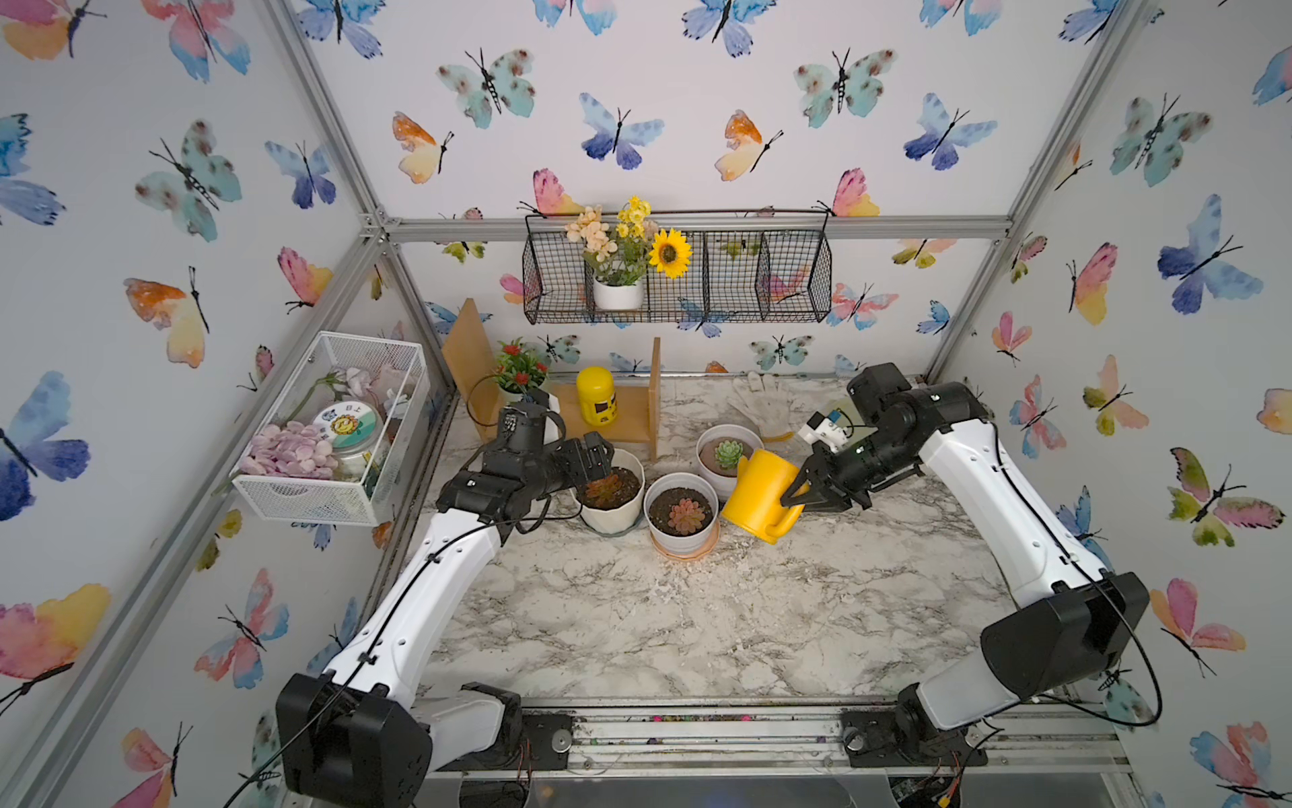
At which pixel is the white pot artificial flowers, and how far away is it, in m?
(620, 252), 0.877 m
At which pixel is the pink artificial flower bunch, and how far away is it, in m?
(282, 449), 0.595 m
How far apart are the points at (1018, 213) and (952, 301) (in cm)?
21.2
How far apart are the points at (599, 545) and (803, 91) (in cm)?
84.4
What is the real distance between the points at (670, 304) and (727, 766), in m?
0.867
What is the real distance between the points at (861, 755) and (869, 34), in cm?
104.8
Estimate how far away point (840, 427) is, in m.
0.719
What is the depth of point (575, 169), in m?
0.890
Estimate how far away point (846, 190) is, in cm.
92.5
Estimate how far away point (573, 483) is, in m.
0.704
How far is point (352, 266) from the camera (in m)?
0.867
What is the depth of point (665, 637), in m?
0.853
